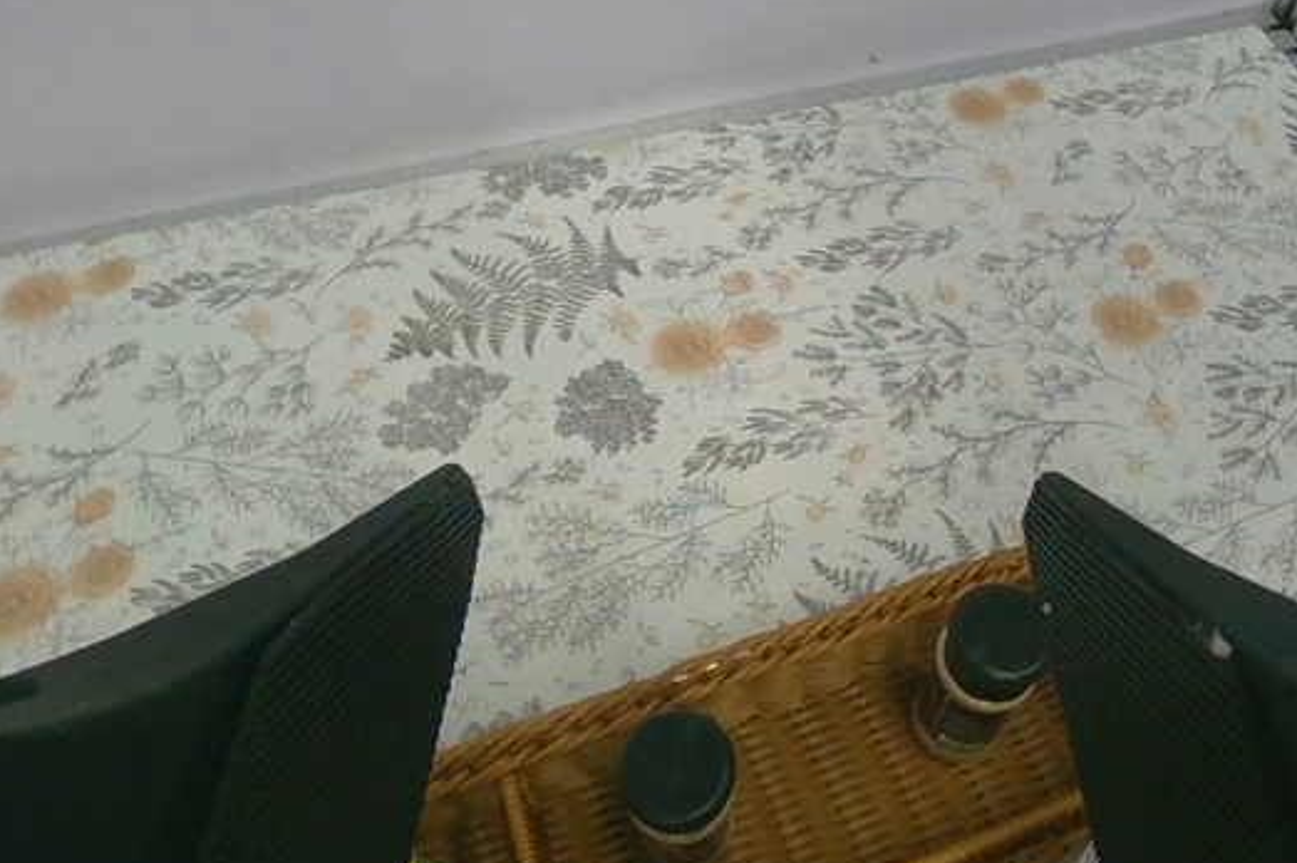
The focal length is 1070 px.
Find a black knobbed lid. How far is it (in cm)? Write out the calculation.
Pixel: (675, 755)
Edge pixels: (678, 710), (678, 832)
Span in the image = 832 - 710 = 122 px
Real span: about 4.0 cm
Depth = focal length * real span / span in the image = 1070 * 4.0 / 122 = 35.1 cm
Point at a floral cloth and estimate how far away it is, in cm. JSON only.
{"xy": [755, 338], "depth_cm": 62.4}
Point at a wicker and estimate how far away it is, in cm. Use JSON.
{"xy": [864, 827], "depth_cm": 45.7}
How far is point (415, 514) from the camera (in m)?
0.121
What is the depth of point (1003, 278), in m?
0.658
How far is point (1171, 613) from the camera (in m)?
0.098
